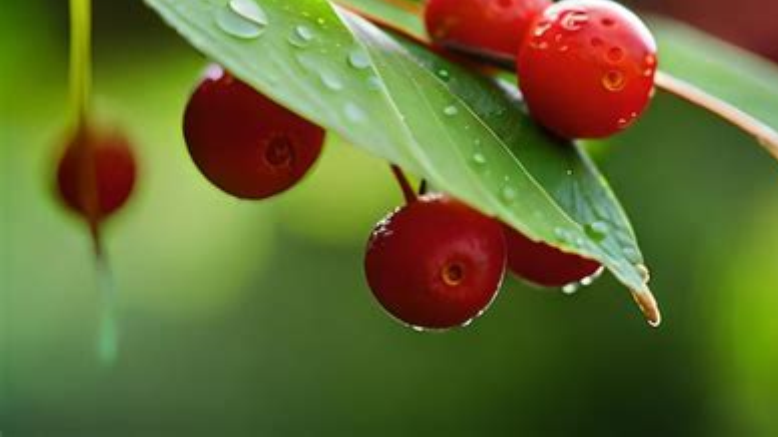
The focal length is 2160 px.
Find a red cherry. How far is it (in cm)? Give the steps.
Pixel: (588, 67)
Opposite edges: (562, 135), (612, 3)
Size in pixels = sqrt((612 - 562)^2 + (135 - 3)^2) = 141 px
True size ≈ 1.1 cm
Depth = focal length * true size / size in pixels = 2160 * 1.1 / 141 = 16.9 cm
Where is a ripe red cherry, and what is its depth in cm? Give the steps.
Pixel: (247, 139)
Opposite edges: (189, 101), (305, 173)
Size in pixels = sqrt((305 - 189)^2 + (173 - 101)^2) = 137 px
True size ≈ 1.1 cm
Depth = focal length * true size / size in pixels = 2160 * 1.1 / 137 = 17.3 cm
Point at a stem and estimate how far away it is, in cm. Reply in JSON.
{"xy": [79, 25], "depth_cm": 18.9}
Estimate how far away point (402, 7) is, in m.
0.21
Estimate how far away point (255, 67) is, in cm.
14.8
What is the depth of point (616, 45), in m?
0.17
